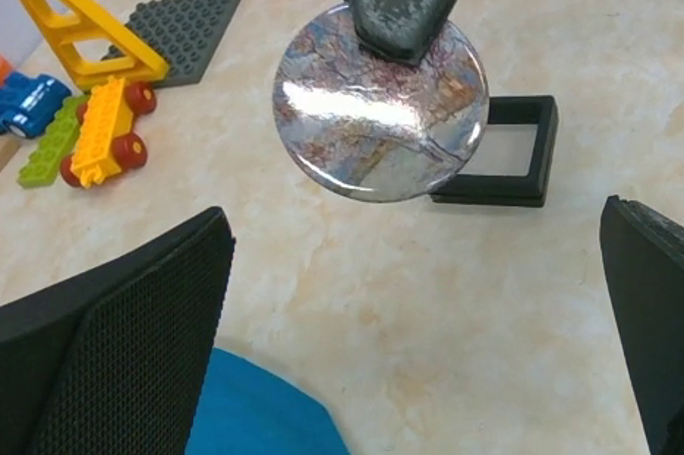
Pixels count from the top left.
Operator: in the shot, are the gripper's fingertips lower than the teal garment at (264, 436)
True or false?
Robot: false
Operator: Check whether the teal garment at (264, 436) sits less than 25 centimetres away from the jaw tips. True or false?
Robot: true
